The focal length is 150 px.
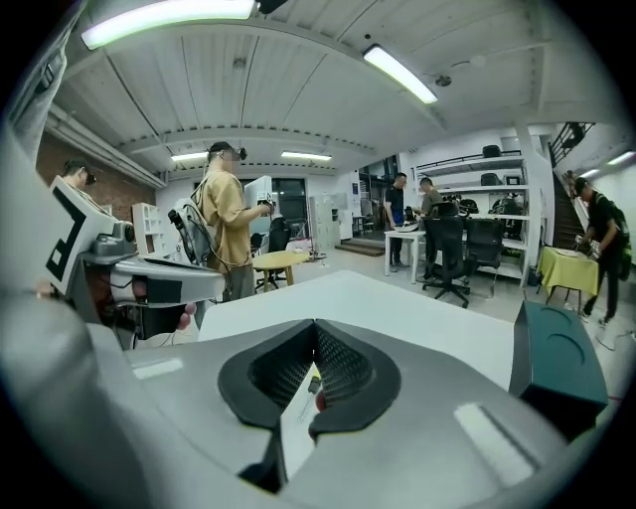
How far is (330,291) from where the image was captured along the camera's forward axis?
0.51m

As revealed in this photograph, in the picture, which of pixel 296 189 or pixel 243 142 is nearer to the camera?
pixel 243 142

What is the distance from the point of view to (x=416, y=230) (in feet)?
6.97

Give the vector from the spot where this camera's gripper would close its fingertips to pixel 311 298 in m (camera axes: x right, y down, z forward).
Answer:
(-0.010, 0.116, 0.377)

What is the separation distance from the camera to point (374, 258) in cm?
344.4

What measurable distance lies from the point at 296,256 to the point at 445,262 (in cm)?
157.4

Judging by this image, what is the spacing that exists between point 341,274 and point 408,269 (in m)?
2.50

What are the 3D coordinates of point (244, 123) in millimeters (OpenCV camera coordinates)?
(-1238, -2154, 1984)

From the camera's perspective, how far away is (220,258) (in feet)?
2.69

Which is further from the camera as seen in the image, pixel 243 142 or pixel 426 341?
pixel 243 142

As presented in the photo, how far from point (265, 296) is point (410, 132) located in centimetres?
411.5

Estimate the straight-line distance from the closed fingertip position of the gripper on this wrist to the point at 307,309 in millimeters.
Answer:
340

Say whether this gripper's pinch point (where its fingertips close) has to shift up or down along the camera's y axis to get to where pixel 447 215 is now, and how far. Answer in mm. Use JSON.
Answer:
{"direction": "up", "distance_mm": 383}

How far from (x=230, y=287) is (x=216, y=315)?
578 mm

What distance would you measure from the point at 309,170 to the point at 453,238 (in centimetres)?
455.1

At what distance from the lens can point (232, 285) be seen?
926 mm

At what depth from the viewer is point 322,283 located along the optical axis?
1.926ft

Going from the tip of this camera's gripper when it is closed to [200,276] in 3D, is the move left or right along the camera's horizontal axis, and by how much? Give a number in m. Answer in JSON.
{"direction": "left", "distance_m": 0.101}

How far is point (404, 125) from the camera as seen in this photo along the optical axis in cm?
228.5

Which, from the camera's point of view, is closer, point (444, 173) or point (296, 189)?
point (444, 173)

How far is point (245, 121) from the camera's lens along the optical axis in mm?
1943

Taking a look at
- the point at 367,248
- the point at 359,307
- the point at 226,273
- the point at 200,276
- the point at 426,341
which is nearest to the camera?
the point at 200,276

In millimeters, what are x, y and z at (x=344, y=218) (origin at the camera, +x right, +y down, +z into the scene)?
(981, -1072, 5185)

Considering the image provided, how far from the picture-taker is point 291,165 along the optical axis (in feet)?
14.31

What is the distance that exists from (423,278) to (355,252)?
2.30m

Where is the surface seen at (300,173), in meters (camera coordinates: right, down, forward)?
(-0.522, -2.438, 4.545)

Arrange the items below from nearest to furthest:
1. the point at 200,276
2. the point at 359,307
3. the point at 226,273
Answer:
the point at 200,276, the point at 359,307, the point at 226,273
